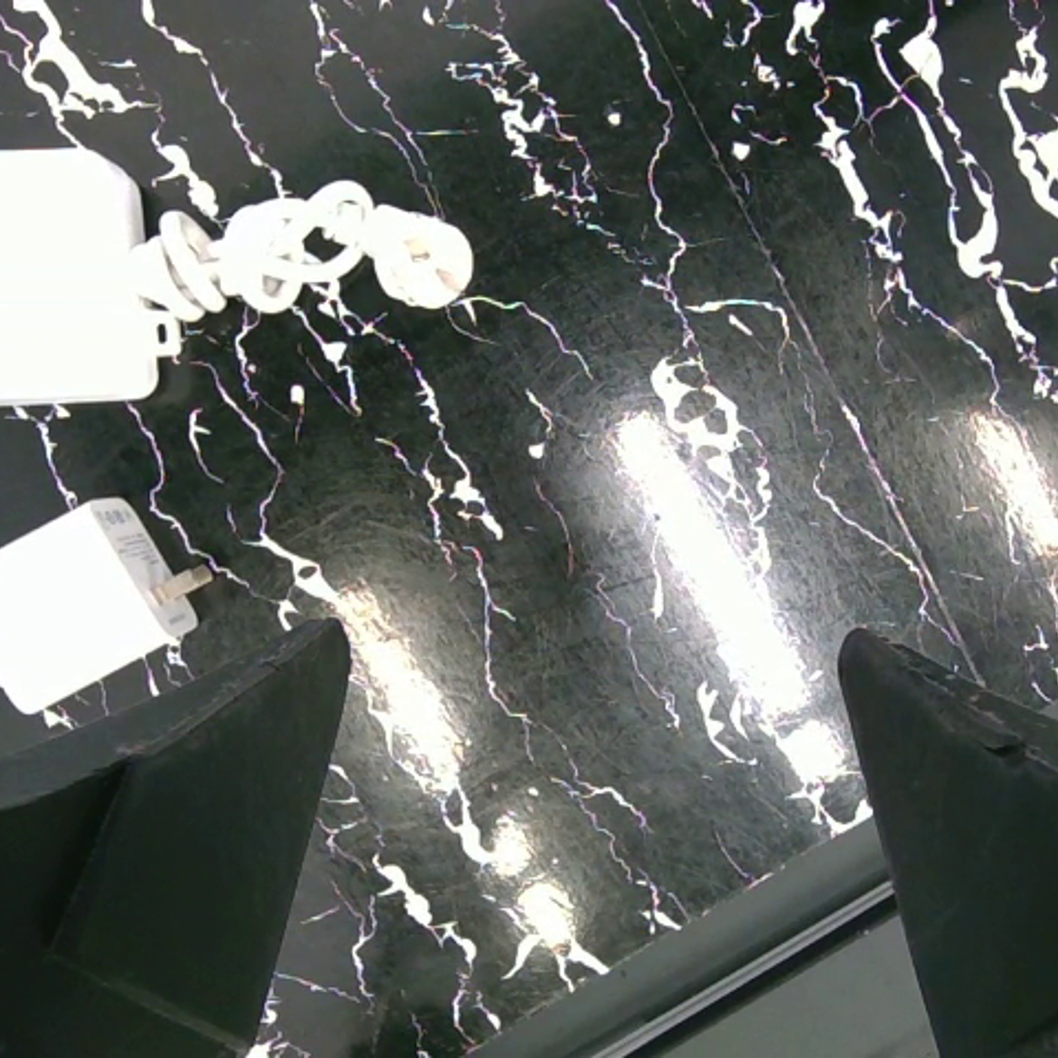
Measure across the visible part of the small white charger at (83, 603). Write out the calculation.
Physical size ≈ 5.2 cm
Edges: (44, 528), (118, 668)
Apparent size = √((118 - 44)² + (668 - 528)²) = 158 px
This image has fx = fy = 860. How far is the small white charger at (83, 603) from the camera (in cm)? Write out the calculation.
Distance from the camera = focal length · physical size / apparent size = 860 · 5.2 / 158 = 28.3 cm
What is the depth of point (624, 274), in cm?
32.2
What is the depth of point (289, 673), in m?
0.122
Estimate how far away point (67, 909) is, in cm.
7.3
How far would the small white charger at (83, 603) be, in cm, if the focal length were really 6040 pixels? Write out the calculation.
Distance from the camera = focal length · physical size / apparent size = 6040 · 5.2 / 158 = 198.8 cm
